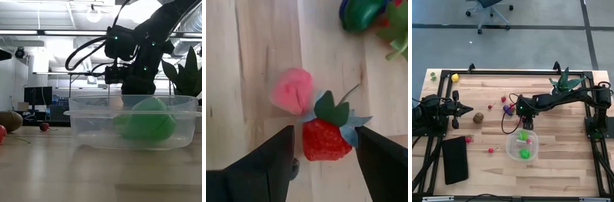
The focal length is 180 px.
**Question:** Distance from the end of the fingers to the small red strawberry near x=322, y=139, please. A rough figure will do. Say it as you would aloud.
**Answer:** Six millimetres

